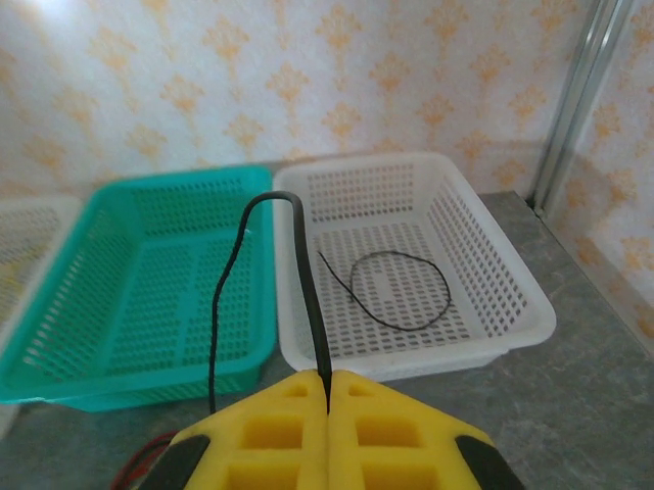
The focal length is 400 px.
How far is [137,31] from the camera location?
0.483 m

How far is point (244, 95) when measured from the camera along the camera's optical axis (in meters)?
0.549

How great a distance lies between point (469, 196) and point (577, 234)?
0.250 meters

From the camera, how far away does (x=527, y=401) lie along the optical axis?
1.392 feet

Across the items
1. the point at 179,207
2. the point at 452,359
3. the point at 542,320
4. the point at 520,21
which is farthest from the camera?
the point at 179,207

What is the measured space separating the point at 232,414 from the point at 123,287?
570 millimetres

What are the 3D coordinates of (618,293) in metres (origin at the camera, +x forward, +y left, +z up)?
(0.571, -0.415, -0.075)

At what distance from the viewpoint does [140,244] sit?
0.631 meters

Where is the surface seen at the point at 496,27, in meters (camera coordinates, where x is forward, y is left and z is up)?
(0.528, -0.220, 0.287)

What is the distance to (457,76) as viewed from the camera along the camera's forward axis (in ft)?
1.859

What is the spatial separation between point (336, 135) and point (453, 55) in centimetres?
19.5

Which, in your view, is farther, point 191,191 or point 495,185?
point 495,185

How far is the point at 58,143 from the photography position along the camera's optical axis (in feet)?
1.838

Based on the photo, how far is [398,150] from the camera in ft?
2.082

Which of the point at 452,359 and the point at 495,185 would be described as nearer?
the point at 452,359

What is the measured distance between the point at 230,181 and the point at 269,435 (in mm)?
569

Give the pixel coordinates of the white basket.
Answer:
(511,332)

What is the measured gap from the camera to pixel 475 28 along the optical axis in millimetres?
526
